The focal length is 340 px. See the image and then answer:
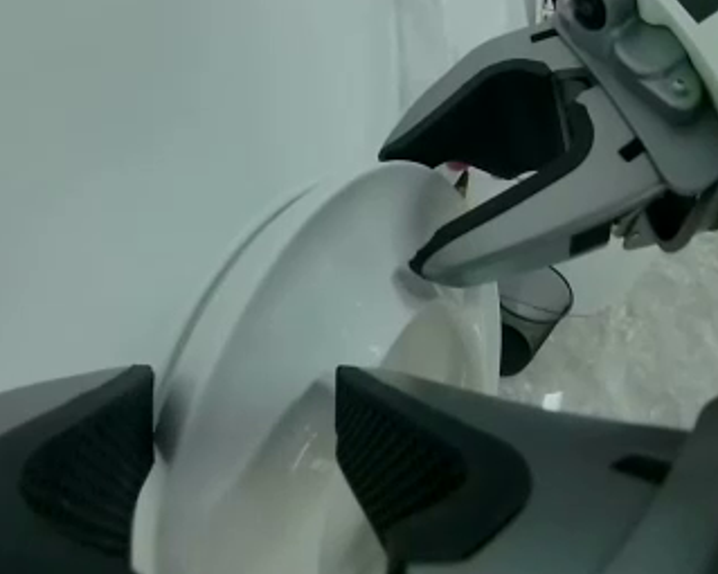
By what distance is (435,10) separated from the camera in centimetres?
57.2

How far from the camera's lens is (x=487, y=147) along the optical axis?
179 mm

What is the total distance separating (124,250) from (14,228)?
11.7 cm

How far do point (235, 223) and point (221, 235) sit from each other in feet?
0.085

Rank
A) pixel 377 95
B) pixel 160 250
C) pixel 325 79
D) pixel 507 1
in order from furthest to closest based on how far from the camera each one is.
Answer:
1. pixel 507 1
2. pixel 377 95
3. pixel 325 79
4. pixel 160 250

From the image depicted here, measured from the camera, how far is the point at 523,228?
0.122 meters

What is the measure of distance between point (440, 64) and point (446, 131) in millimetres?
640

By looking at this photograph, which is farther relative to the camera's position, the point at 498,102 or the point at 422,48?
the point at 422,48

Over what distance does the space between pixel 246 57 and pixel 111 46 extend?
173 mm

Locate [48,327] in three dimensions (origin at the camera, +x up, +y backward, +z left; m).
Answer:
(-0.057, -0.243, 0.294)

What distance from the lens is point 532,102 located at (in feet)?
0.506

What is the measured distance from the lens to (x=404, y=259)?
157 mm

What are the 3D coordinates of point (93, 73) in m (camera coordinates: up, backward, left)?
(0.176, -0.184, 0.213)

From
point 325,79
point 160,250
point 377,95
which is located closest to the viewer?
point 160,250

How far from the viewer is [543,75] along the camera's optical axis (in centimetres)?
13.4

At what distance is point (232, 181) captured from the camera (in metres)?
0.387

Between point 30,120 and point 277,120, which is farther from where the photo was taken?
point 277,120

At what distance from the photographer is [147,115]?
0.814 feet

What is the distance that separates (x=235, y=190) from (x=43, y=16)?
29.3cm

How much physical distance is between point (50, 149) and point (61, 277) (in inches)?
4.99

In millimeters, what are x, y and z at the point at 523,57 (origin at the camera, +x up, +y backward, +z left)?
(98, -136, -83)

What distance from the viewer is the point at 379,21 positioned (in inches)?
21.65
